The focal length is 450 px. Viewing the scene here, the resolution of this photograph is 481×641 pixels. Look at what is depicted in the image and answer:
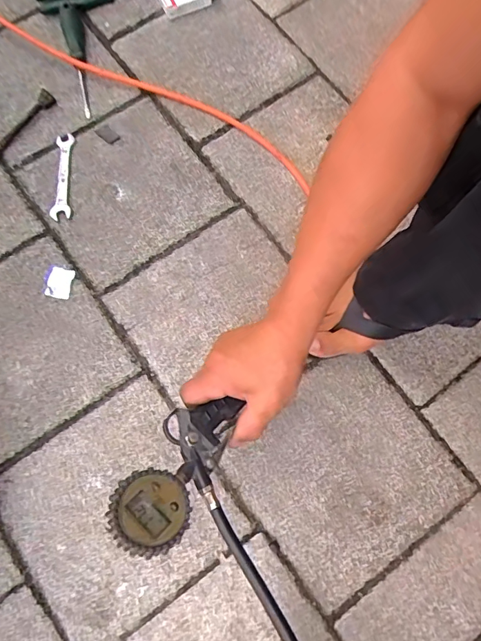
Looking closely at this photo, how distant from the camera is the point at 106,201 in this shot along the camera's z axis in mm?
663

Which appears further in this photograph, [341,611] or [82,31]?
[82,31]

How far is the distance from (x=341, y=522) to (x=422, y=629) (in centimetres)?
14.6

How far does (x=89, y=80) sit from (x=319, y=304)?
1.832 ft

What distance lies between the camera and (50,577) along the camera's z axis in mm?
521

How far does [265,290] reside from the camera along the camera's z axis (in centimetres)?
63.2

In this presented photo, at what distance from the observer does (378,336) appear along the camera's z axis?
0.57 m

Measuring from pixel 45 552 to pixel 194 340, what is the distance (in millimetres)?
310

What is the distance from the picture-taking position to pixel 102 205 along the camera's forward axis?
0.66 m

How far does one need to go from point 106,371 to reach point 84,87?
44.3cm

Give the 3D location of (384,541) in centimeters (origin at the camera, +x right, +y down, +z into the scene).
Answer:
(17.5, 26.9, 54.0)

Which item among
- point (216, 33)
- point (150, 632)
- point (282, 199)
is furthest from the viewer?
point (216, 33)

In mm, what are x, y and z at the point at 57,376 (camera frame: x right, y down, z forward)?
(-239, 74, 590)

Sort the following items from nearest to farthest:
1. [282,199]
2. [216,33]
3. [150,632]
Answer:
[150,632] < [282,199] < [216,33]

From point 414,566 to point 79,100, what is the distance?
31.93 inches

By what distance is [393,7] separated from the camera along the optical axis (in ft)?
2.59

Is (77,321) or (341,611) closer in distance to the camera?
(341,611)

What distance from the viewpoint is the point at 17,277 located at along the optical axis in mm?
628

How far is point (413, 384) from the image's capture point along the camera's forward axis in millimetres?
595

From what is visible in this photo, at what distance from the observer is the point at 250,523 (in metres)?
0.55

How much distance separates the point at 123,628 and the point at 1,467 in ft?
0.79

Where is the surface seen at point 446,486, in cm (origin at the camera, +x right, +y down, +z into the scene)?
(25.9, 20.9, 56.0)
